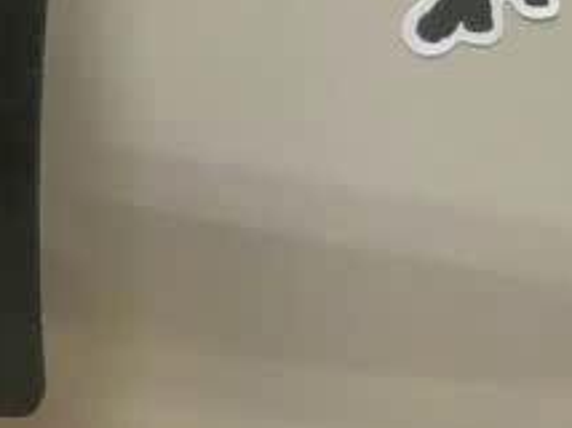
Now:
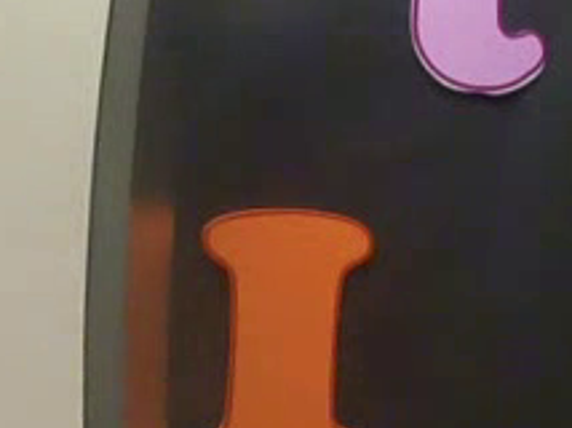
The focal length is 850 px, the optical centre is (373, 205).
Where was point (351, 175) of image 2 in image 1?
out of view
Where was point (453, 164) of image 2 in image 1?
out of view
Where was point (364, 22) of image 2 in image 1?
out of view
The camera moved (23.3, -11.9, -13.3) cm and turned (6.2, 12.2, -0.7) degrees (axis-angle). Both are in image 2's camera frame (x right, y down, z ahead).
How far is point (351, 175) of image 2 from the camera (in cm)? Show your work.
In image 1: out of view, so can't triangulate
Estimated depth ≈ 83.6 cm
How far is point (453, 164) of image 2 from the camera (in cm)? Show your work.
In image 1: out of view, so can't triangulate
Estimated depth ≈ 85.6 cm
